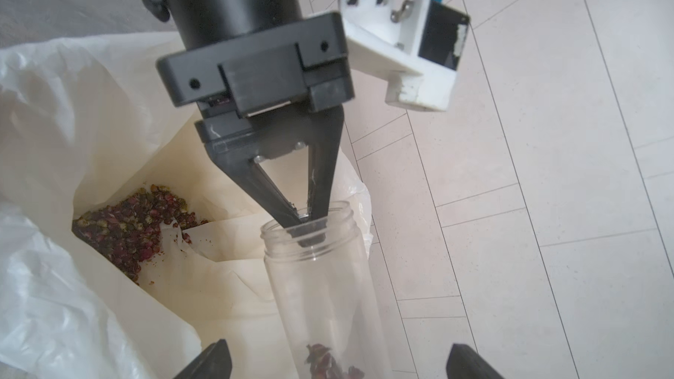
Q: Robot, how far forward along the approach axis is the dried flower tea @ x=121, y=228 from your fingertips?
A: 23 cm
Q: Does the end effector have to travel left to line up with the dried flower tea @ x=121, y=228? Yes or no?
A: Yes
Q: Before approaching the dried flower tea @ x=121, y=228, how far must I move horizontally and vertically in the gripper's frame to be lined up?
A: Left: 30 cm, then down: 8 cm
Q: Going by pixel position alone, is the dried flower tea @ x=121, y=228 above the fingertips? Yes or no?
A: Yes
